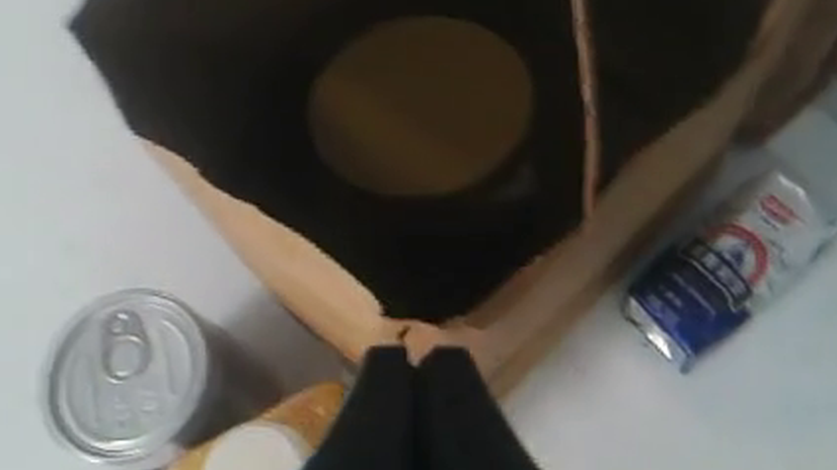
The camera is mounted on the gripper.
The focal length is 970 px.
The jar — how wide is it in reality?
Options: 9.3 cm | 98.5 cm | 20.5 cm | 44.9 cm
9.3 cm

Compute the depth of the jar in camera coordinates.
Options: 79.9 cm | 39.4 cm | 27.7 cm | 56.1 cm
39.4 cm

